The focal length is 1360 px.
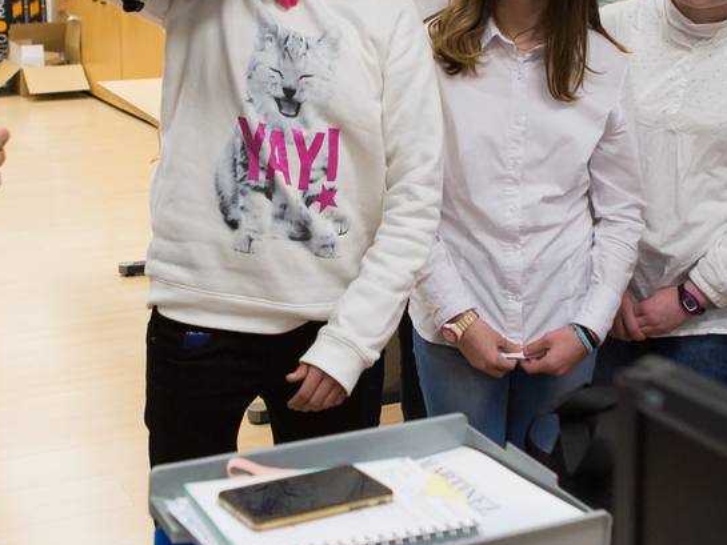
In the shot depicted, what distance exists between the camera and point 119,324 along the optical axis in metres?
4.49

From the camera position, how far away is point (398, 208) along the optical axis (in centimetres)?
169

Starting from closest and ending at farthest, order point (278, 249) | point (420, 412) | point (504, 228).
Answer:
point (278, 249) < point (504, 228) < point (420, 412)

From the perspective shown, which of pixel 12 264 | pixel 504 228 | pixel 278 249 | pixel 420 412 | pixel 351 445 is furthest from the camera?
pixel 12 264

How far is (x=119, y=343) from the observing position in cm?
429

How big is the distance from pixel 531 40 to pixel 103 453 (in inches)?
71.3

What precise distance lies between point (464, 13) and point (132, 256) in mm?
3511

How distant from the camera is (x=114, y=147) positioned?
7.86 metres

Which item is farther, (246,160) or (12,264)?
(12,264)

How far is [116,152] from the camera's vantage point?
303 inches

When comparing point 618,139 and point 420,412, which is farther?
point 420,412

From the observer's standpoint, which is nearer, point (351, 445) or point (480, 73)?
point (351, 445)

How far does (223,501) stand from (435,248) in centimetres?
90

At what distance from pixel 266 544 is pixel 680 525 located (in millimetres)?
519

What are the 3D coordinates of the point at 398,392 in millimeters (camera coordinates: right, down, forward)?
(97, 338, 3882)

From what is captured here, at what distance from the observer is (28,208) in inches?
248

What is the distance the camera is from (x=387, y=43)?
170 cm

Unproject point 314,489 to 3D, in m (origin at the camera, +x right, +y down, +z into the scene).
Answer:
(-0.04, 0.19, 1.21)

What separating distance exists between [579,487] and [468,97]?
2.53 ft

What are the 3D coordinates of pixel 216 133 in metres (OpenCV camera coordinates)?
(-0.18, -0.17, 1.68)

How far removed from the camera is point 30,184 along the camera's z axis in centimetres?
685

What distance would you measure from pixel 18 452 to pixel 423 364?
63.3 inches

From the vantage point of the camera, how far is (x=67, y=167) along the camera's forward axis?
730cm
